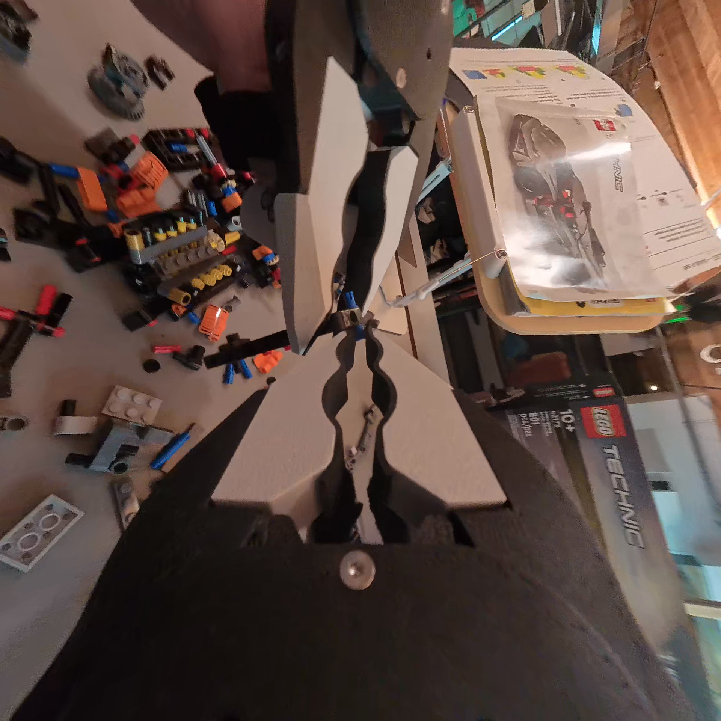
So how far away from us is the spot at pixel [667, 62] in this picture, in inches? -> Close to 172.8 in.
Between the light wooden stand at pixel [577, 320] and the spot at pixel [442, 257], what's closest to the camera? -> The light wooden stand at pixel [577, 320], I think.
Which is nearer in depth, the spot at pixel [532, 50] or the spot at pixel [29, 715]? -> It looks like the spot at pixel [29, 715] is nearer.
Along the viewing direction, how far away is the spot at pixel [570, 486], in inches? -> About 15.7 in from the camera.
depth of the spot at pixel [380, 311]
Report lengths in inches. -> Depth: 17.6 in.
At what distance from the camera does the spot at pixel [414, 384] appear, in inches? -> It's roughly 3.8 in from the lens.
